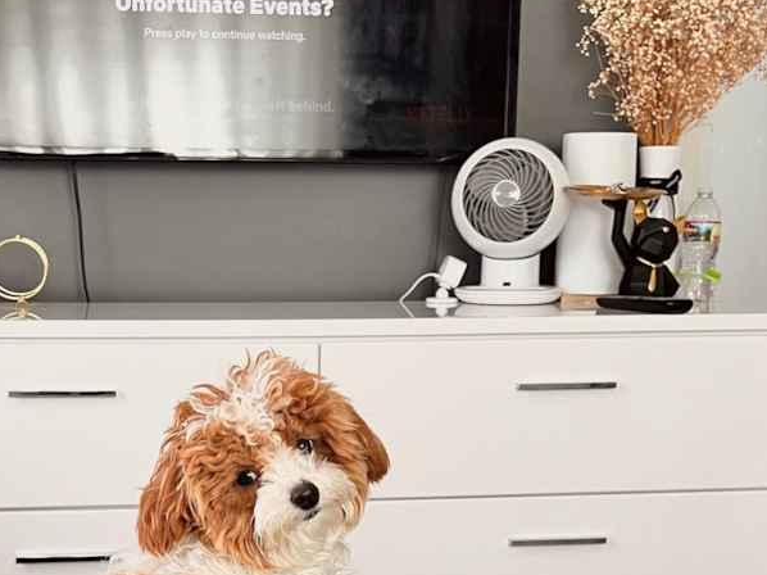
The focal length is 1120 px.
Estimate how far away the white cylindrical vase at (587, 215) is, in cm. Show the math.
Edge pixels: (601, 132), (591, 296)
True size ≈ 37.8 cm
Apparent size = sqrt((601 - 591)^2 + (296 - 132)^2) = 164 px
Depth = focal length * true size / apparent size = 1120 * 37.8 / 164 = 258.1 cm
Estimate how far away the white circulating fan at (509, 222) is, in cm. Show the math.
Edge pixels: (509, 137), (509, 306)
True size ≈ 38.5 cm
Apparent size = 306 - 137 = 169 px
Depth = focal length * true size / apparent size = 1120 * 38.5 / 169 = 255.1 cm
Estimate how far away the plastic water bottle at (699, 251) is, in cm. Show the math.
Edge pixels: (703, 190), (698, 312)
True size ≈ 28.5 cm
Apparent size = sqrt((703 - 698)^2 + (312 - 190)^2) = 122 px
Depth = focal length * true size / apparent size = 1120 * 28.5 / 122 = 261.6 cm
